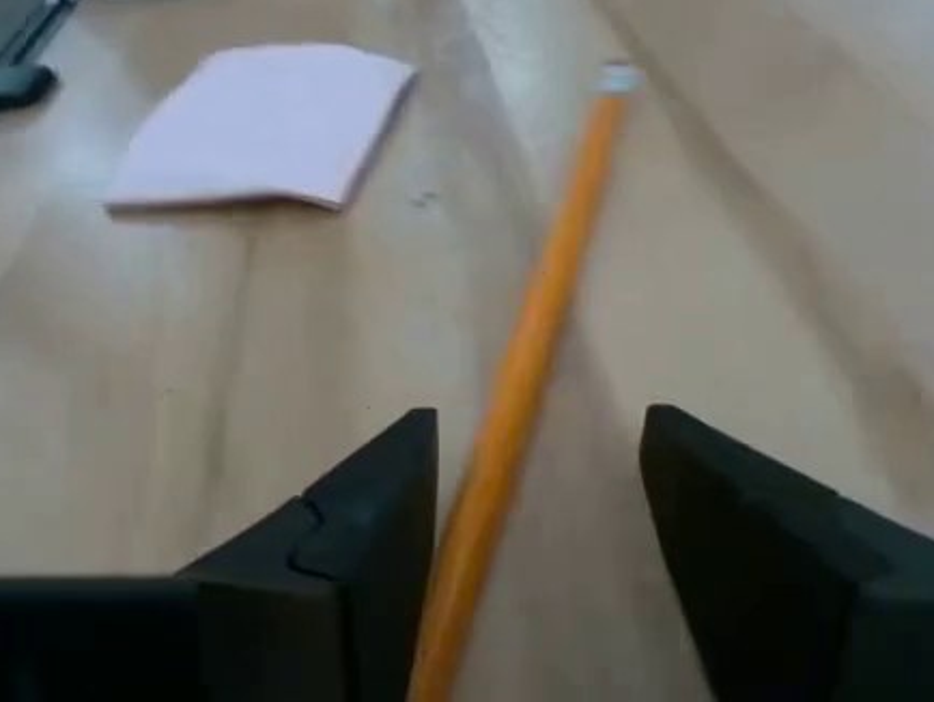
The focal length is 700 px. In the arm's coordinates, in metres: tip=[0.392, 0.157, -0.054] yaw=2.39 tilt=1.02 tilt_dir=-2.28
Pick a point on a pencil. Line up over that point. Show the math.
Pencil: pixel (528, 367)
Spot straight below the gripper: (542, 457)
Gap right in the picture ≈ -0.002 m
Gap up in the picture ≈ 0.016 m
Picture right, in the arm's axes = (cos(yaw), sin(yaw)) = (cos(2.39), sin(2.39)) = (-0.731, 0.683)
Picture up, in the arm's axes = (-sin(yaw), cos(yaw)) = (-0.683, -0.731)
Move = gap right × picture right + gap up × picture up = -0.002 × (-0.731, 0.683) + 0.016 × (-0.683, -0.731) = (-0.009, -0.013) m
Target = tip + move = (0.392, 0.157) + (-0.009, -0.013) = (0.383, 0.144) m
Length of the move = √((-0.009)² + (-0.013)²) = 0.016 m
Lined up before the move (within 0.02 m)? 0.016 < 0.02, so yes
